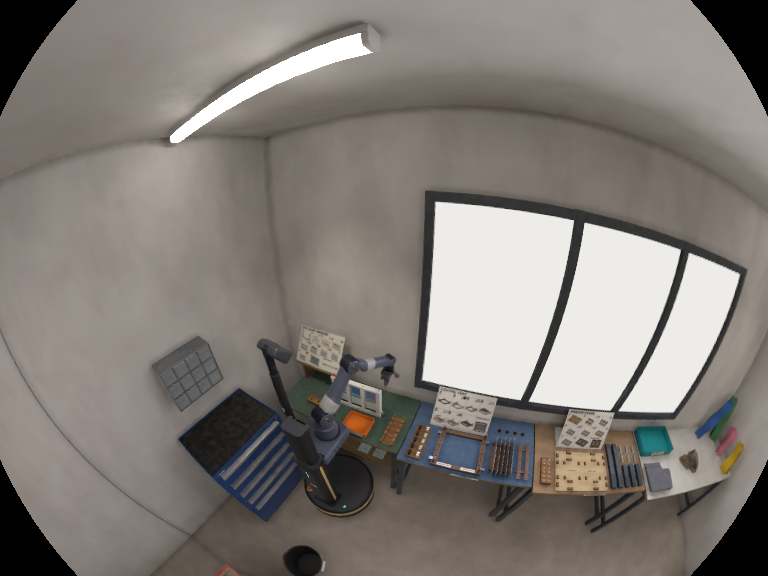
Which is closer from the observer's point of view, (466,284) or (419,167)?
(419,167)

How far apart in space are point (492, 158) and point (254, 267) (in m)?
1.74

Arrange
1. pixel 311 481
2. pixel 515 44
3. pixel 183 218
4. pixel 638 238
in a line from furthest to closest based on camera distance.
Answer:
1. pixel 311 481
2. pixel 183 218
3. pixel 638 238
4. pixel 515 44

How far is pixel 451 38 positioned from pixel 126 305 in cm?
178.9

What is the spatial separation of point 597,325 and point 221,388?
2569 millimetres

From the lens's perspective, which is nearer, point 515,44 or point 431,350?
point 515,44

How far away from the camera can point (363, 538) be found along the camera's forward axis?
1.32 meters

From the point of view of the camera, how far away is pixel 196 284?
1298mm

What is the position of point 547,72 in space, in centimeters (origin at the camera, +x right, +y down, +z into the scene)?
(52.2, -68.8, 47.6)

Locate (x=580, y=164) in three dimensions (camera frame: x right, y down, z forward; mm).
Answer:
(977, -614, 887)

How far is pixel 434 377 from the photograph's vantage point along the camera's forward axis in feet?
5.65

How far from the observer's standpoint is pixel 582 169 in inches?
35.09

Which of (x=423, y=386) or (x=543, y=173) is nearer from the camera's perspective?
(x=543, y=173)

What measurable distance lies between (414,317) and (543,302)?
2.643 ft

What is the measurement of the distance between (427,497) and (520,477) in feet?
3.18

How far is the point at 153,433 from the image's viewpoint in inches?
37.47

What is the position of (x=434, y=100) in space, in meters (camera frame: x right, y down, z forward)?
(0.243, -0.903, 0.972)

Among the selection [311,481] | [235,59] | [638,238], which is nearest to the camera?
[235,59]

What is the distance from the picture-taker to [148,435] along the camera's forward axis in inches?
35.93

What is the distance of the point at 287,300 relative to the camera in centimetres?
207.3

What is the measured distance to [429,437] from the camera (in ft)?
5.01

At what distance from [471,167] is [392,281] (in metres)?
0.82

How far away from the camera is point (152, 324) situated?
3.350 feet
